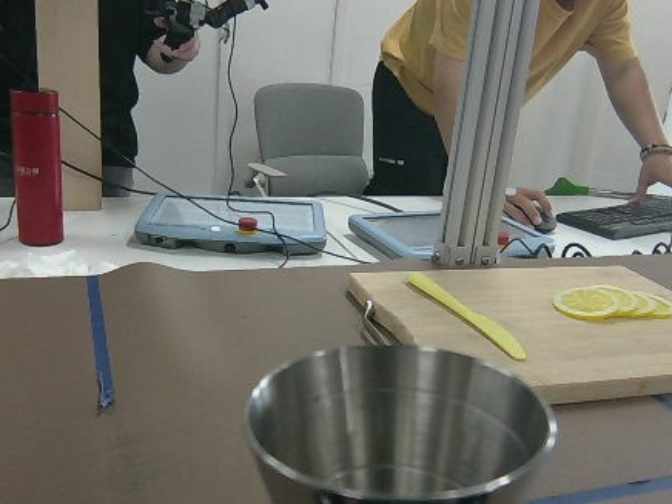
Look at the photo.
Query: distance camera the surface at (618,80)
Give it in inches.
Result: The camera is 68.8in from the surface at (618,80).
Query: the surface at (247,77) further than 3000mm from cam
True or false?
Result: false
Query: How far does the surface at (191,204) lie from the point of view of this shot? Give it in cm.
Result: The depth is 122.9cm.
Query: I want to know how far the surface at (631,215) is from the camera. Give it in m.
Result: The camera is 1.487m from the surface at (631,215).
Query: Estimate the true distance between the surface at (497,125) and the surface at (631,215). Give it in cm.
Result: About 86.6cm.
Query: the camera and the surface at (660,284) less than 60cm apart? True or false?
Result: false
